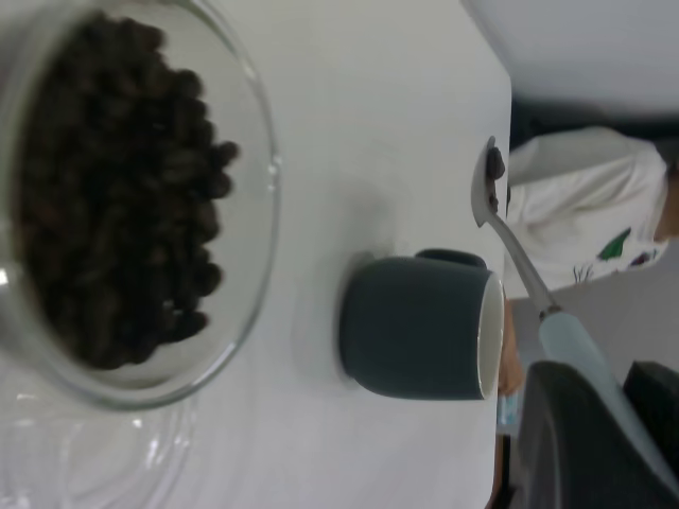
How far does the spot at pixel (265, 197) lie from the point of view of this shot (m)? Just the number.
0.329
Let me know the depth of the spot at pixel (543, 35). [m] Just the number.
0.802
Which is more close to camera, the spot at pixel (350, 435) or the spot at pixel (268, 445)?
spot at pixel (268, 445)
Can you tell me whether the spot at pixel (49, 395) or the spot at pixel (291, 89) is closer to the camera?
spot at pixel (49, 395)
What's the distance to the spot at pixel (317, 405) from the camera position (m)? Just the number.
0.395
